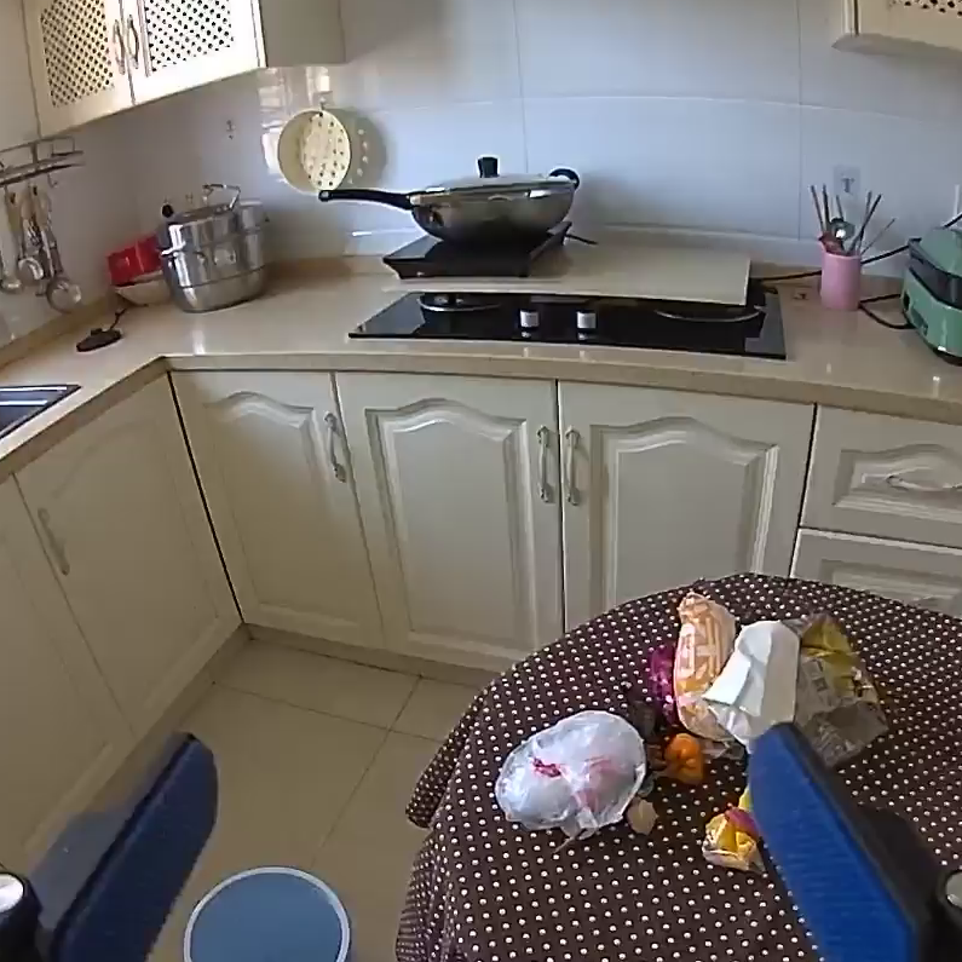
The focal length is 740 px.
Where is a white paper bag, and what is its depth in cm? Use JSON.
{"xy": [753, 685], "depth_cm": 52.1}
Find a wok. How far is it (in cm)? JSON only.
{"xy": [493, 203], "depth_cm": 125.4}
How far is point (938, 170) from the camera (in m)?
1.179
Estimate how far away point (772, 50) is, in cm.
118.5
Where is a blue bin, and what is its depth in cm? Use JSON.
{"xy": [281, 957], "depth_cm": 105.2}
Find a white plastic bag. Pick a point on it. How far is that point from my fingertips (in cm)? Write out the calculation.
Where the fingertips would meet: pixel (479, 728), depth ≈ 13.1 cm
White plastic bag: pixel (571, 772), depth ≈ 53.0 cm
Ahead = object depth - fingertip depth = 53.0 - 13.1 = 39.9 cm
Right of the fingertips ≈ 6.8 cm
Down from the fingertips ≈ 14.2 cm
Distance = √(ahead² + right² + down²) = √(39.9² + 6.8² + 14.2²) = 42.9 cm
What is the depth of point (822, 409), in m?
1.023
